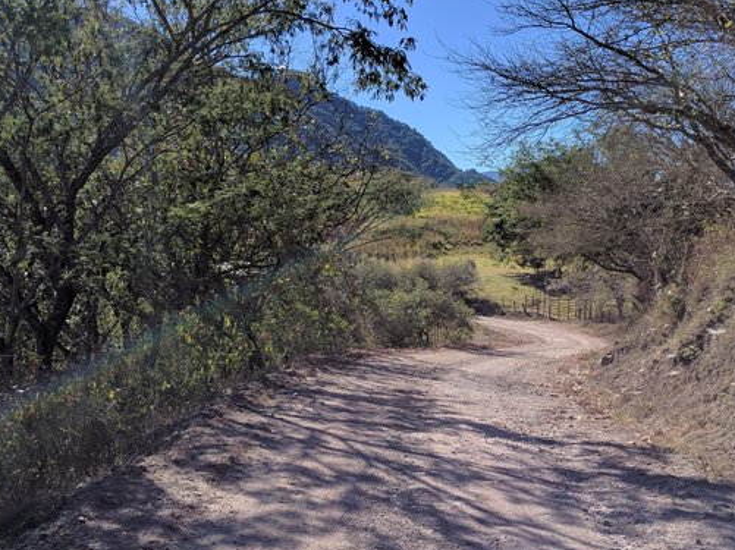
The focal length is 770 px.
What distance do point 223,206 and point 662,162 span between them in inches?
383

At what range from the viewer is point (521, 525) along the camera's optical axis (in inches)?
214

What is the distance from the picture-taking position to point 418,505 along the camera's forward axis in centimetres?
590

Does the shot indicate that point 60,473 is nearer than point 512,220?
Yes

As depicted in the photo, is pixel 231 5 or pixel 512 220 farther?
pixel 512 220

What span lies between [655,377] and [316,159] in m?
6.43

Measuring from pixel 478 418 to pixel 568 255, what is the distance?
743 inches

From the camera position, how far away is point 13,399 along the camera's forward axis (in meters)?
6.33

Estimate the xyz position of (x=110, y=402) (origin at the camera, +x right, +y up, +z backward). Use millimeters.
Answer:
(-2351, -1180, -7209)

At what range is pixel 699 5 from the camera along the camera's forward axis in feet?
24.1

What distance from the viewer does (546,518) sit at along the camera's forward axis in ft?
18.4

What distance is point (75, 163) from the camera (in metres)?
7.74

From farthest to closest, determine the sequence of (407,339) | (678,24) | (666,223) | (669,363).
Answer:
1. (407,339)
2. (666,223)
3. (669,363)
4. (678,24)

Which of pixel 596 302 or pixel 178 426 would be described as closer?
pixel 178 426

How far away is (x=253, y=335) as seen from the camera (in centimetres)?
1254

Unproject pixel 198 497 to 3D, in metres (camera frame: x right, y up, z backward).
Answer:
(-1.29, -1.72, -5.95)

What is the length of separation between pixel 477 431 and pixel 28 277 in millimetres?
4930

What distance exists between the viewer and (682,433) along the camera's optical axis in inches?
319

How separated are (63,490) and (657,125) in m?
7.38

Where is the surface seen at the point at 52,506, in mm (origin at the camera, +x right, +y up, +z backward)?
(-2227, -1646, -5538)

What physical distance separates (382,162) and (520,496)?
32.1 feet

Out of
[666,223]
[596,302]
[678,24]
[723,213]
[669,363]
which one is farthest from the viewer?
[596,302]

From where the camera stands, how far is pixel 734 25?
645cm
